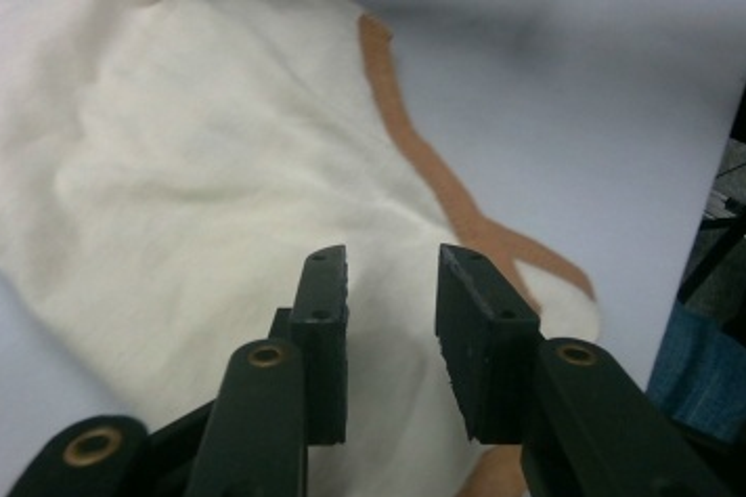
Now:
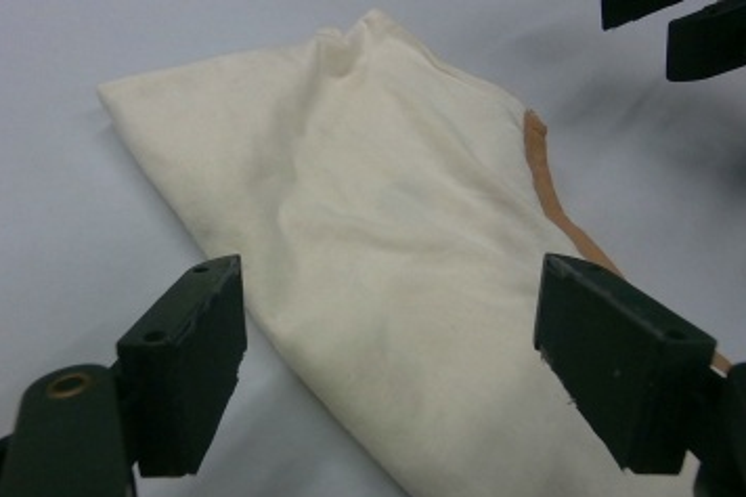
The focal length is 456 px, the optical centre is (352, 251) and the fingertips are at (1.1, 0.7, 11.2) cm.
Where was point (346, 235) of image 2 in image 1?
[140, 192]
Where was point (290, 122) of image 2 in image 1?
[68, 68]
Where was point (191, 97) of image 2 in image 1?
out of view
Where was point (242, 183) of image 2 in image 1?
out of view
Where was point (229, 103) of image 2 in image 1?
out of view
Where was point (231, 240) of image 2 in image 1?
out of view
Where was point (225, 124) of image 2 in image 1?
out of view
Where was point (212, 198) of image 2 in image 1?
out of view
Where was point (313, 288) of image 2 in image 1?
[96, 260]
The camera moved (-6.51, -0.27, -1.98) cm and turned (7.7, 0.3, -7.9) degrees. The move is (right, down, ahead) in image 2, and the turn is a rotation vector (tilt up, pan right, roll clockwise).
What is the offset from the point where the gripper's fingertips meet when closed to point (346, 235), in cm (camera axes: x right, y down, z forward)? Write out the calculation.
Same point in image 1: (140, 192)
Lens distortion: small
With the camera's turn undone = (140, 192) rotated by (-7.7, -0.3, 7.9) degrees = (146, 225)
Parallax in x = 146 - 346 = -200 px
Pixels from centre = 146 - 352 = -206 px
Depth = (focal length * move right - pixels from centre * move ahead) / parallax = (456 * (-6.51) - (-206) * (-1.98)) / (-200) = (-2968.56 - 407.88) / (-200) = -3376.44 / (-200) = 16.9 cm
Right of the camera = (x - centre x) * depth / focal length = (346 - 352) * 16.9 / 456 = -0.2 cm
Down from the camera = (y - centre y) * depth / focal length = (235 - 251) * 16.9 / 456 = -0.6 cm
Offset = (right, down, depth) - fingertips = (-0.2, -0.6, 16.9) - (1.1, 0.7, 11.2) = (-1.3, -1.3, 5.7) cm
Between the fingers? no
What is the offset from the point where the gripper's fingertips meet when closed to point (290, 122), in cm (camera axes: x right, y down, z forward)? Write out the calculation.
Same point in image 1: (68, 68)
Lens distortion: small
With the camera's turn undone = (68, 68) rotated by (-7.7, -0.3, 7.9) degrees = (101, 100)
Parallax in x = 101 - 290 = -189 px
Pixels from centre = 101 - 352 = -251 px
Depth = (focal length * move right - pixels from centre * move ahead) / parallax = (456 * (-6.51) - (-251) * (-1.98)) / (-189) = (-2968.56 - 496.98) / (-189) = -3465.54 / (-189) = 18.3 cm
Right of the camera = (x - centre x) * depth / focal length = (290 - 352) * 18.3 / 456 = -2.5 cm
Down from the camera = (y - centre y) * depth / focal length = (122 - 251) * 18.3 / 456 = -5.2 cm
Offset = (right, down, depth) - fingertips = (-2.5, -5.2, 18.3) - (1.1, 0.7, 11.2) = (-3.6, -5.9, 7.1) cm
Between the fingers? no
